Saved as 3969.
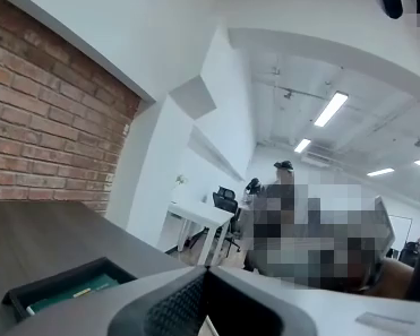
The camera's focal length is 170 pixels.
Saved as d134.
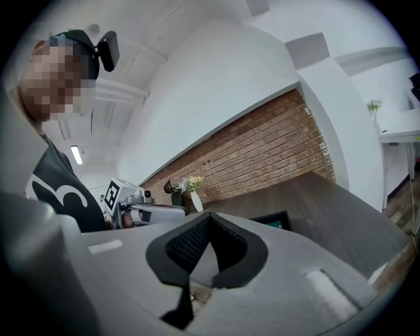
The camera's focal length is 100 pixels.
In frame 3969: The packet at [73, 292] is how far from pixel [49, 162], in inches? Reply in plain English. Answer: Pixel [49, 162] and the packet at [73, 292] sit about 23.7 inches from each other.
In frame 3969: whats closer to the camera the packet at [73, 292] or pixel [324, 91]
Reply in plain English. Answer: Looking at the packet at [73, 292] and pixel [324, 91], the camera sits closer to the packet at [73, 292].
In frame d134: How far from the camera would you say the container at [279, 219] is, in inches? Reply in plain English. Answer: The camera sees the container at [279, 219] at a depth of 10.6 inches.
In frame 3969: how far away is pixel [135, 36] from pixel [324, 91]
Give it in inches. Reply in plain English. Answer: Between pixel [324, 91] and pixel [135, 36], the distance is 116.6 inches.
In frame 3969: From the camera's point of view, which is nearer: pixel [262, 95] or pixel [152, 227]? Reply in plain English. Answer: The nearer to the camera, of pixel [262, 95] and pixel [152, 227], is pixel [152, 227].
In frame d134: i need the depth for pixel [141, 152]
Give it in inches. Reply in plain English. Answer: Pixel [141, 152] appears at a camera distance of 60.7 inches.
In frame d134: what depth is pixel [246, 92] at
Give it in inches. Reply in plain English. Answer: In camera coordinates, pixel [246, 92] has a depth of 24.6 inches.
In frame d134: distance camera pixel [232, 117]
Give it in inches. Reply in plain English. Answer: The camera sees pixel [232, 117] at a depth of 28.4 inches.
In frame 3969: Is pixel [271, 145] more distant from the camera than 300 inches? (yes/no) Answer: no
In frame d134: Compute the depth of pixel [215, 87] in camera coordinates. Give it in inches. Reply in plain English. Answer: Relative to the camera, pixel [215, 87] sits at a depth of 29.1 inches.
